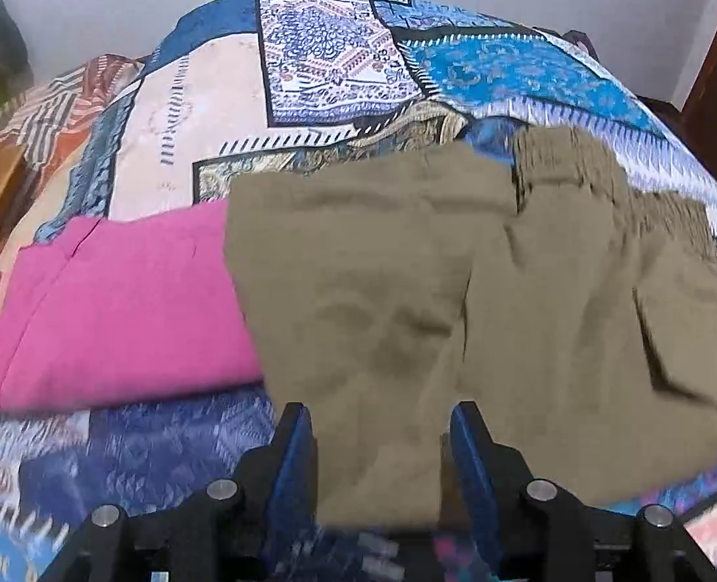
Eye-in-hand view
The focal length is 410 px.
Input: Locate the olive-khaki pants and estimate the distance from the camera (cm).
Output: column 444, row 296, 15cm
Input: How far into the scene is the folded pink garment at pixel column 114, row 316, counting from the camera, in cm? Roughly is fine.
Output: 21
